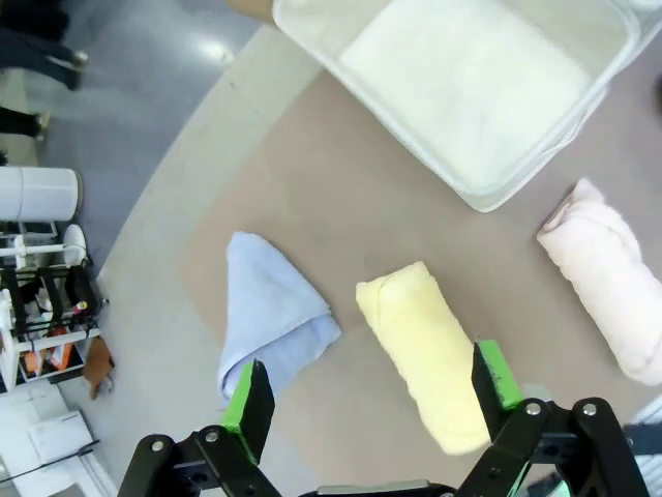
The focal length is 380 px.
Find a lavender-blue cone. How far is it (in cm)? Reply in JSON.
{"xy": [271, 316], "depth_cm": 39.7}
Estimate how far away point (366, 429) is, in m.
0.475
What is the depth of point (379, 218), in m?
0.442
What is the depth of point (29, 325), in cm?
180.2
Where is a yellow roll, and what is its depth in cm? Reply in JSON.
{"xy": [425, 352], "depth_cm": 36.4}
